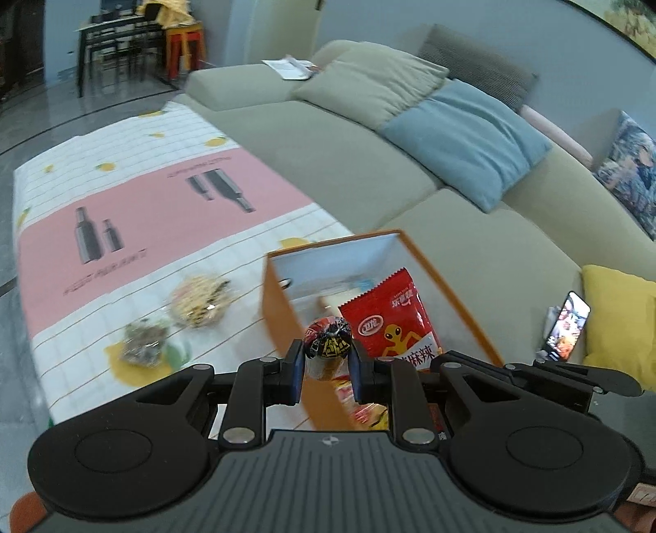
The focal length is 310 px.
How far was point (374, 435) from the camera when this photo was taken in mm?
62

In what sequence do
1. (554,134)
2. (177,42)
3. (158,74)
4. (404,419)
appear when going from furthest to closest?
1. (158,74)
2. (177,42)
3. (554,134)
4. (404,419)

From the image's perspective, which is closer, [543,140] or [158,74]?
[543,140]

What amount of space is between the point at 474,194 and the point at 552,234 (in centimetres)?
36.0

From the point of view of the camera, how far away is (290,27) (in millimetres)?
2044

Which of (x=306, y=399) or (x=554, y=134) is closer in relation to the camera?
(x=306, y=399)

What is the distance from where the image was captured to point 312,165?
0.713 m

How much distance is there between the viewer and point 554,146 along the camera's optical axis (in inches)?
29.87

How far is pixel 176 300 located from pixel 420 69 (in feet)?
3.532

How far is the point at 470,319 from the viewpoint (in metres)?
0.354

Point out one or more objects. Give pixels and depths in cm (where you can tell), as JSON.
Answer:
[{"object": "orange box", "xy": [283, 320], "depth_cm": 32.9}, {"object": "yellow cushion", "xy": [619, 324]}, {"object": "phone", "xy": [566, 326], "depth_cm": 46.5}, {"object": "green-grey sofa", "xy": [336, 164], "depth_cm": 73.5}]

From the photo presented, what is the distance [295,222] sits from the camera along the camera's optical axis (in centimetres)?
56.0

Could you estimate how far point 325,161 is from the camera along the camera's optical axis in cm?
73.5

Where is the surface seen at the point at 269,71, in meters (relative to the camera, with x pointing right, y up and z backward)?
(-0.246, 0.835, -1.047)

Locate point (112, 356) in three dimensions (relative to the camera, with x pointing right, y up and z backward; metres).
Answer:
(-0.279, -0.106, -0.312)

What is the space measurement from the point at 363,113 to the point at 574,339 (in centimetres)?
88.4

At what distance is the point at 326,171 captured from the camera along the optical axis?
70.4cm

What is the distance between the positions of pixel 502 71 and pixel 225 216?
1.083 metres
